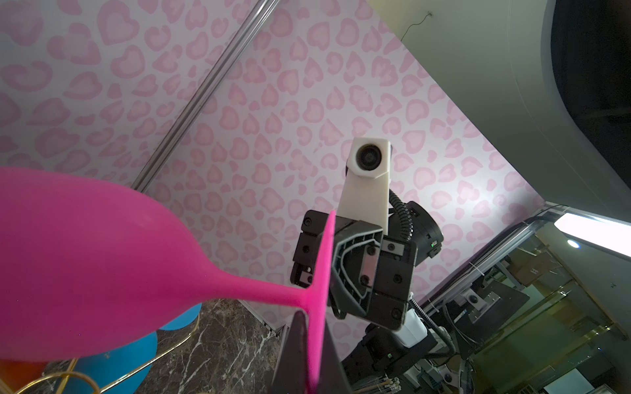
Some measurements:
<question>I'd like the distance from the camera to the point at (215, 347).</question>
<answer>60.4 centimetres.</answer>
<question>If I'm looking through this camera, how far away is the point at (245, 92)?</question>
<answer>72.0 centimetres.</answer>
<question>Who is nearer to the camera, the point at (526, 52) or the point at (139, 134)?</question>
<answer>The point at (139, 134).</answer>
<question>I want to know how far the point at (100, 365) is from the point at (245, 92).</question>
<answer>68.9 centimetres.</answer>
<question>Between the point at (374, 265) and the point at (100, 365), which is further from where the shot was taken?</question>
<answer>The point at (100, 365).</answer>
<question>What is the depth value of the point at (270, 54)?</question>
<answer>69.1 centimetres.</answer>
